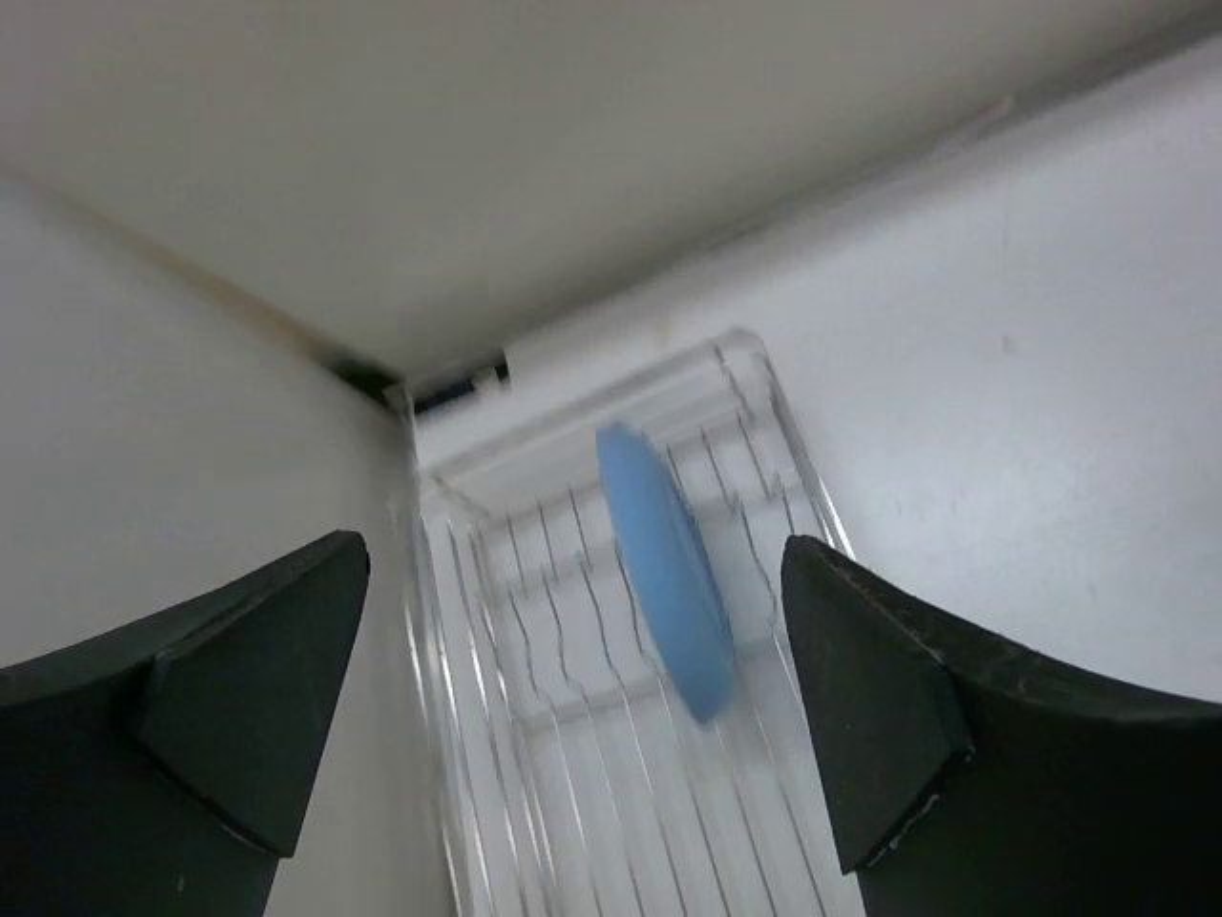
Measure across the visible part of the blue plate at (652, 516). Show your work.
Actual span ≈ 18.6 cm
Opposite edges: (621, 424), (717, 712)
Span in pixels = √((717 − 621)² + (712 − 424)²) = 304 px
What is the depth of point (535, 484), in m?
0.678
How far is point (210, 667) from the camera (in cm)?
9.3
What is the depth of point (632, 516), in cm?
40.9
